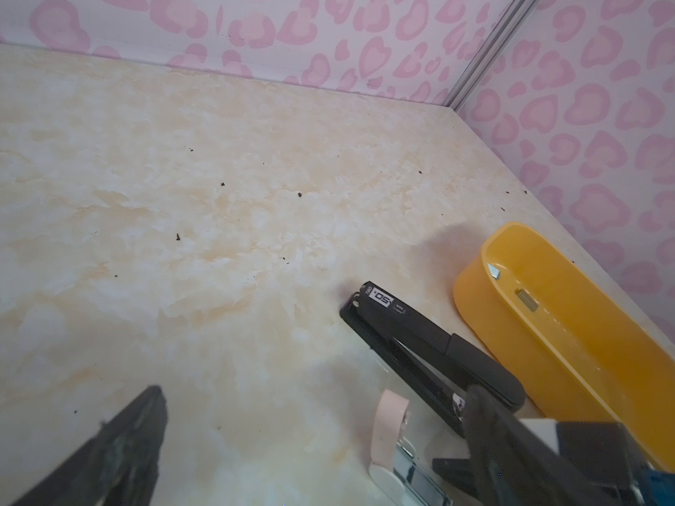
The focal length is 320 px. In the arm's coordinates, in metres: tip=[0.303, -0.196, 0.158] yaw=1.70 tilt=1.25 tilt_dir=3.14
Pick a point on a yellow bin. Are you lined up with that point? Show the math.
Yellow bin: pixel (506, 333)
Going straight down, the gripper lands at: (220, 479)
Error right in the picture ~ 0.249 m
Error up in the picture ~ 0.110 m
Picture right, in the arm's axes = (cos(yaw), sin(yaw)) = (cos(1.70), sin(1.70)) = (-0.129, 0.992)
Picture up, in the arm's axes = (-sin(yaw), cos(yaw)) = (-0.992, -0.129)
Move = error right * picture right + error up * picture up = 0.249 * (-0.129, 0.992) + 0.110 * (-0.992, -0.129) = (-0.141, 0.233) m
Target = tip + move = (0.303, -0.196) + (-0.141, 0.233) = (0.162, 0.037) m
Length of the move = sqrt((-0.141)**2 + 0.233**2) = 0.272 m
Lined up (within 0.02 m)? 0.272 >= 0.02, so no
